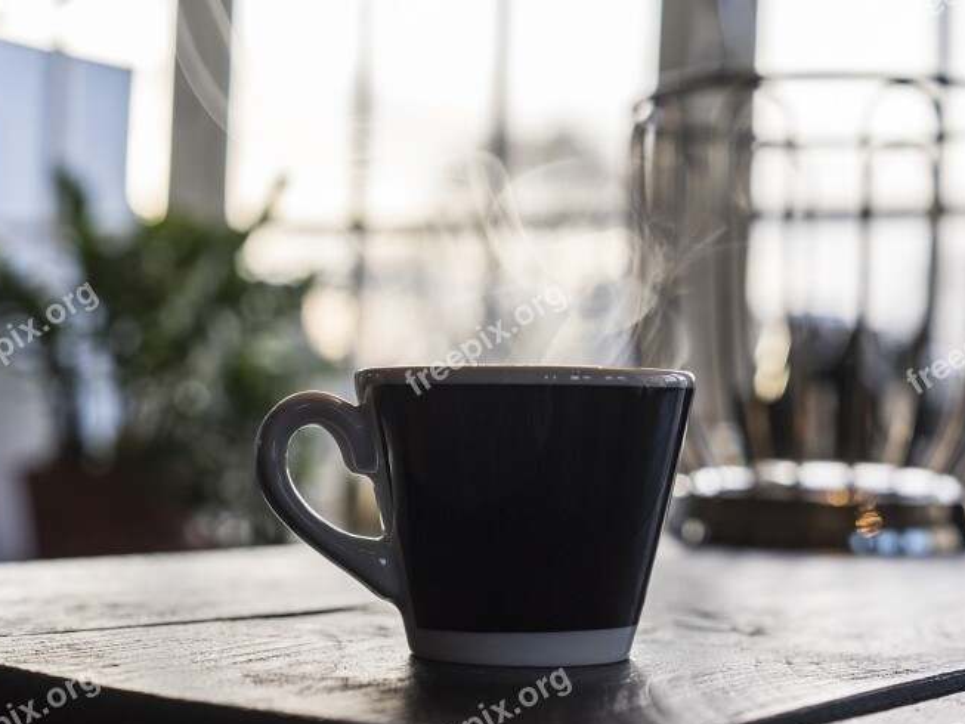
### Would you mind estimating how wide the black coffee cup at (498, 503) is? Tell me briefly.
The black coffee cup at (498, 503): about 92 millimeters.

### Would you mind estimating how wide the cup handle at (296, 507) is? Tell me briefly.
The cup handle at (296, 507): about 28 millimeters.

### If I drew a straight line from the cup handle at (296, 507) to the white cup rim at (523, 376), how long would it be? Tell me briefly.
Estimated: 66 millimeters.

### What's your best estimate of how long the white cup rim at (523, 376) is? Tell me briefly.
It's 77 millimeters long.

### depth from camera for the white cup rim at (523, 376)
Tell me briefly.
I'd say 471 millimeters.

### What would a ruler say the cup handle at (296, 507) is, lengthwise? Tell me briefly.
Somewhere around 54 millimeters.

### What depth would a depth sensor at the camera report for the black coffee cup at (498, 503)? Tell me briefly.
Maybe 473 millimeters.

